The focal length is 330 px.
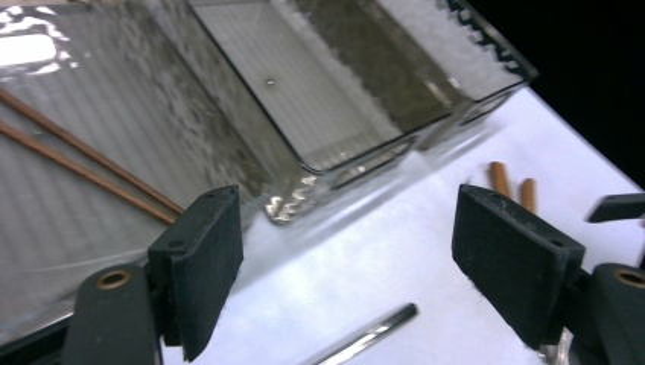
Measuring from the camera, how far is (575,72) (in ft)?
2.81

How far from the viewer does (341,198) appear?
0.903 ft

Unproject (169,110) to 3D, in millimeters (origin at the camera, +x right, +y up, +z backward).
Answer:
(-109, 52, -234)

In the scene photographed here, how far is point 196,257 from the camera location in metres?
0.07

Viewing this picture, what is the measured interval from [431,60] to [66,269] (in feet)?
1.00

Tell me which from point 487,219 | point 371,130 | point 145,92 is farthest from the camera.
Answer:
point 371,130

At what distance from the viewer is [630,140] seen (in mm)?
817

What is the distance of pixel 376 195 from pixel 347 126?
0.07 metres

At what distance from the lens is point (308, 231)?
249 millimetres

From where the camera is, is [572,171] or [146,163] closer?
[146,163]

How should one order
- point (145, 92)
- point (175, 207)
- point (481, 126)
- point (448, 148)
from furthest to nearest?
point (481, 126) → point (448, 148) → point (145, 92) → point (175, 207)

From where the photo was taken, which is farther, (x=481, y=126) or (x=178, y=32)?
(x=481, y=126)

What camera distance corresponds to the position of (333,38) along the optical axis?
0.35 metres

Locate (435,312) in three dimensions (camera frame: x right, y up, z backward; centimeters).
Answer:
(8.7, -9.9, -25.2)

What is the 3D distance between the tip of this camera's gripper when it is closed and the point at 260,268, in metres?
0.13

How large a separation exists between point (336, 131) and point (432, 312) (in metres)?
0.17

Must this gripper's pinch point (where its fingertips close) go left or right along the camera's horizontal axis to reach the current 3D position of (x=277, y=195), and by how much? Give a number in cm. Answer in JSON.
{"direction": "left", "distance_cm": 3.9}

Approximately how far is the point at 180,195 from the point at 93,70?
0.13 meters

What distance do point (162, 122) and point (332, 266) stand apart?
0.17m

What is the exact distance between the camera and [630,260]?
376 millimetres

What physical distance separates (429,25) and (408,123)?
21.3cm

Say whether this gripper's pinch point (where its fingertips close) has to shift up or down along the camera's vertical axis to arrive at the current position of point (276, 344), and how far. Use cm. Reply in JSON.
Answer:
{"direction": "down", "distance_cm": 9.1}

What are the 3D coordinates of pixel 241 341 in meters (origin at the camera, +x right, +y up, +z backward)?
(-0.048, -0.094, -0.195)

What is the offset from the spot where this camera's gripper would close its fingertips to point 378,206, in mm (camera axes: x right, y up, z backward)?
(39, -13, -173)

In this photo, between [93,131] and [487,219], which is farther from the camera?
[93,131]

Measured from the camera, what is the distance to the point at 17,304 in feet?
0.54

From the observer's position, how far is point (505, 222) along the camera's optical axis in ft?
0.25
